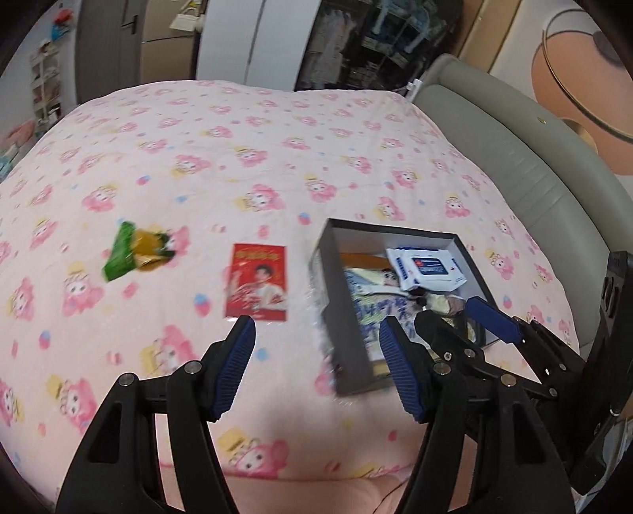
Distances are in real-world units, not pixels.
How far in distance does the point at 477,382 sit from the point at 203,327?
31.3 centimetres

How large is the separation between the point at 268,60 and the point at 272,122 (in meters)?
1.150

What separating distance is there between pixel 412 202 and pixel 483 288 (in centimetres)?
31.8

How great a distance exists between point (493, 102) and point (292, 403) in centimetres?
131.2

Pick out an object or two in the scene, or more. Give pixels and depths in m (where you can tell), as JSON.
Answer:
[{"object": "dark box", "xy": [340, 316], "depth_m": 0.294}, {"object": "white wipes pack", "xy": [425, 267], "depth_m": 0.398}, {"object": "red packet", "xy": [257, 287], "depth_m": 0.351}, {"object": "pink patterned bedspread", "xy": [245, 166], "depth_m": 0.518}, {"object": "grey padded headboard", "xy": [526, 166]}]

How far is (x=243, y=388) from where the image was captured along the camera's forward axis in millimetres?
264

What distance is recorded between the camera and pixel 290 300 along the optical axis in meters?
0.355

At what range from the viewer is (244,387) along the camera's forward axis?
26.6 centimetres

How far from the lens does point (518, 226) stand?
23.24 inches

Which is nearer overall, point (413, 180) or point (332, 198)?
point (332, 198)

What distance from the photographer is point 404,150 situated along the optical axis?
736 millimetres

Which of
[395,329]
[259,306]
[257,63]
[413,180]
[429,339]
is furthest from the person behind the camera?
[257,63]

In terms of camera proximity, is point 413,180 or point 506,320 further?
point 413,180

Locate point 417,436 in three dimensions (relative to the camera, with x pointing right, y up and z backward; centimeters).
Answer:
(16.2, -28.0, -28.1)

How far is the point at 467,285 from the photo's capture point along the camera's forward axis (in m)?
0.410

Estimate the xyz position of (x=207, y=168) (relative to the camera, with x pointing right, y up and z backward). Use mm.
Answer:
(-236, 199, -477)

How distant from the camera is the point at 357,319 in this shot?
255 mm

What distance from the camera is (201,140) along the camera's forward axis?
0.540 metres
